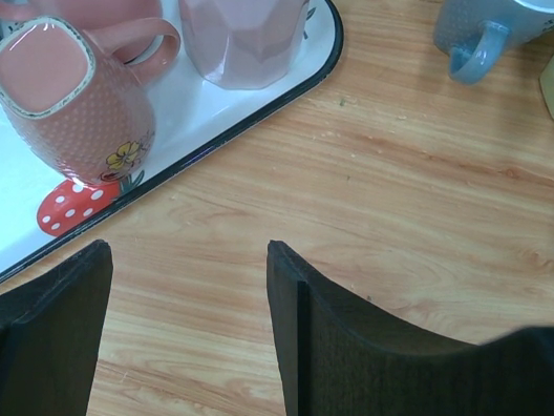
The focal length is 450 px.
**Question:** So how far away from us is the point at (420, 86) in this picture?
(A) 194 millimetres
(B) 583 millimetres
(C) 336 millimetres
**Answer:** C

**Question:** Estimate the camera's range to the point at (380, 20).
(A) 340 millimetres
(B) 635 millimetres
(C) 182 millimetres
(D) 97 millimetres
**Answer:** A

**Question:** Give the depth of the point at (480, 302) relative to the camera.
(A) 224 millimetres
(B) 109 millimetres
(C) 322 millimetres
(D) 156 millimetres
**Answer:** C

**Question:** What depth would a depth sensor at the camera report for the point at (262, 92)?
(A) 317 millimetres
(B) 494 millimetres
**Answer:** A

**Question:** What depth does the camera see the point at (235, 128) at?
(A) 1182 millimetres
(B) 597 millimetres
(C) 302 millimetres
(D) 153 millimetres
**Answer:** C

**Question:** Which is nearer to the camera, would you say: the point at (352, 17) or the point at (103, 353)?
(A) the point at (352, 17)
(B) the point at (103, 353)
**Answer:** B

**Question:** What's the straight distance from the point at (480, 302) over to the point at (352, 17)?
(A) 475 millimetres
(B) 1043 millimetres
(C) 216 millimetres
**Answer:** C

